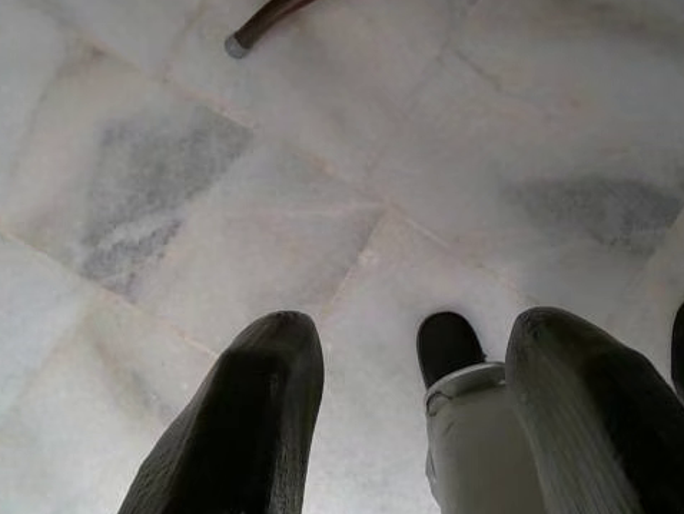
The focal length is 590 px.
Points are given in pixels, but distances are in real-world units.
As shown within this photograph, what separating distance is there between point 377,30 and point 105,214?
0.382 metres

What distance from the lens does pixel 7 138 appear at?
74.0 cm

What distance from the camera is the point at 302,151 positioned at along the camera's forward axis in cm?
69.1

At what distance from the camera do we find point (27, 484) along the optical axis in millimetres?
708

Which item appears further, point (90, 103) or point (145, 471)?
point (90, 103)

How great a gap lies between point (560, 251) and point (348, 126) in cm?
27.7

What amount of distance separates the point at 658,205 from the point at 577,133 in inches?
4.70

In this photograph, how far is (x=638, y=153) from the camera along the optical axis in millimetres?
645

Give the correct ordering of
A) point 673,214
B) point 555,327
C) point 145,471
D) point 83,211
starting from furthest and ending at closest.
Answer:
point 83,211
point 673,214
point 555,327
point 145,471

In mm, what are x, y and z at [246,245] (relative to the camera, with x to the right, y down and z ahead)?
(-109, -12, 691)

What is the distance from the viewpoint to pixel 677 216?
2.081ft

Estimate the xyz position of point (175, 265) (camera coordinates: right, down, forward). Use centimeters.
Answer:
(-19.3, 1.1, 70.1)

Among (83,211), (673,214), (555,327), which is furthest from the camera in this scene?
(83,211)

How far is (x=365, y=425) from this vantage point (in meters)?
0.657

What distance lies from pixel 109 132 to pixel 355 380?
41.2 centimetres

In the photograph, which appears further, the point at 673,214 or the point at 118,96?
the point at 118,96

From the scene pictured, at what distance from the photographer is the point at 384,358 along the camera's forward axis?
0.661 metres

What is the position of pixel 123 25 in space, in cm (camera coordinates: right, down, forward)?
(-25.8, -27.5, 73.2)

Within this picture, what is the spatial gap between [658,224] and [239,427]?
0.679m

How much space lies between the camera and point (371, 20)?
2.269ft

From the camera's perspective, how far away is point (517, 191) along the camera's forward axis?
2.157 ft

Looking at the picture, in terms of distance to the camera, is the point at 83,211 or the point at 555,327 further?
the point at 83,211

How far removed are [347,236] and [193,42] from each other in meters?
0.294
